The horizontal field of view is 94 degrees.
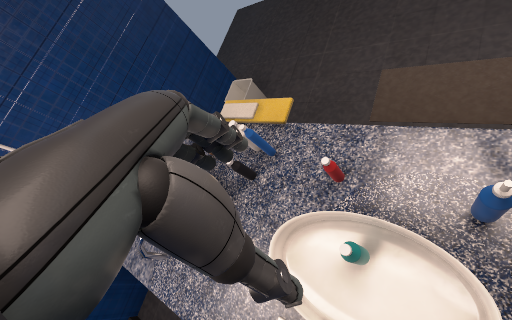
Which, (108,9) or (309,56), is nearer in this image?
(108,9)

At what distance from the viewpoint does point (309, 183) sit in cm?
104.0

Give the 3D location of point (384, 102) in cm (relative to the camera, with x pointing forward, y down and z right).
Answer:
(189.8, -45.7, 102.2)

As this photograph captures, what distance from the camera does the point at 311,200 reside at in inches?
39.56

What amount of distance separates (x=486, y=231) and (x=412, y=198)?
19.6cm

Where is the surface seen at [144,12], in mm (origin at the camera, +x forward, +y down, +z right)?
(2141, -1323, -1000)

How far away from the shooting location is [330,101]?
7.186ft

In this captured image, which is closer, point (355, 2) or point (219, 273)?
point (219, 273)

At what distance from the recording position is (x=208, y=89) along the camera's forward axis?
2799 mm

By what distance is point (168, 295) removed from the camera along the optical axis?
1222mm

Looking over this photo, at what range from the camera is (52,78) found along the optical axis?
171.0cm

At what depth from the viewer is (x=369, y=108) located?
1.956 metres

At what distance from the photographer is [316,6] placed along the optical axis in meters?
2.822

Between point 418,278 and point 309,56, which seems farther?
point 309,56

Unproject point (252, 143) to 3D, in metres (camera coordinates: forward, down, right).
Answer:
(1.203, -0.083, -0.018)

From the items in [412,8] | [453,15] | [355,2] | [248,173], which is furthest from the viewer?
[355,2]

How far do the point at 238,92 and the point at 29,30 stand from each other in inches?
66.94

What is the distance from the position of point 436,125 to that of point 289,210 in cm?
132.9

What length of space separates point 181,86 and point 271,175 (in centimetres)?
181.7

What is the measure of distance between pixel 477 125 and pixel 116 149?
6.736 feet

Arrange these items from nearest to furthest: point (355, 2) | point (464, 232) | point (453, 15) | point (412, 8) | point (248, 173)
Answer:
point (464, 232) < point (248, 173) < point (453, 15) < point (412, 8) < point (355, 2)

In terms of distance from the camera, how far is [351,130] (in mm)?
1030

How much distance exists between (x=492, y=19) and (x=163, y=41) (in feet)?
8.735
